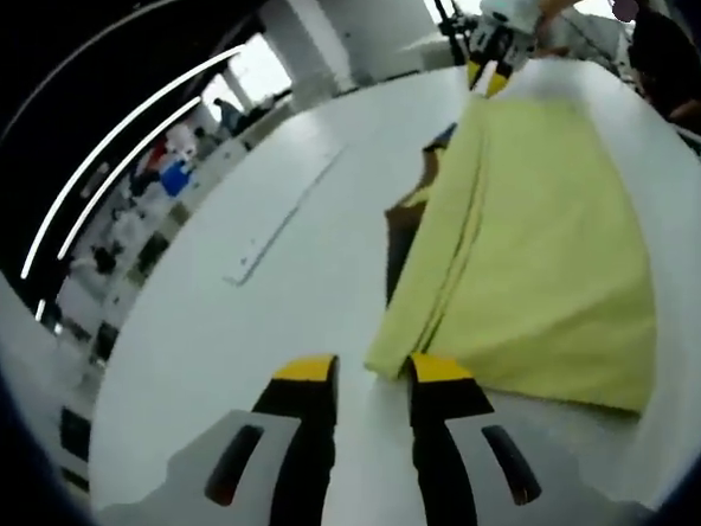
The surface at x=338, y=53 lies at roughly 304.3 cm from the camera.
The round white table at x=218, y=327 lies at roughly 25.6 cm from the camera.
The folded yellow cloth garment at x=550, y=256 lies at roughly 12.0 cm from the camera.
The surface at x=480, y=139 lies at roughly 22.4 cm from the camera.
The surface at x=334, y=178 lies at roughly 33.7 cm from the camera.
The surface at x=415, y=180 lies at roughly 24.6 cm from the camera.
